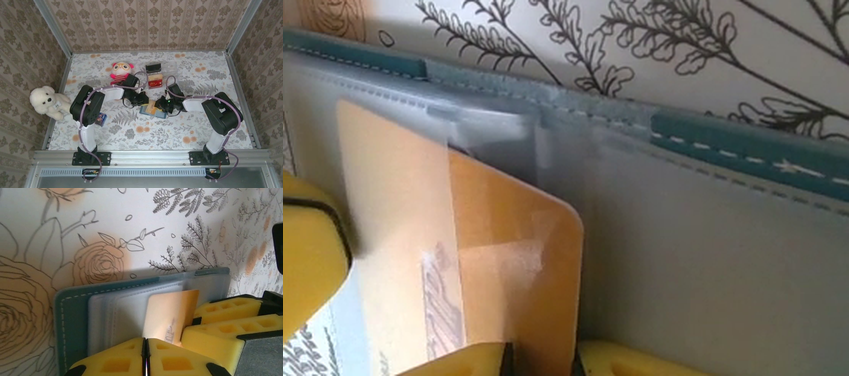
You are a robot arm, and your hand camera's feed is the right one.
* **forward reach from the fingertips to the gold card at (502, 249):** 0.6 centimeters
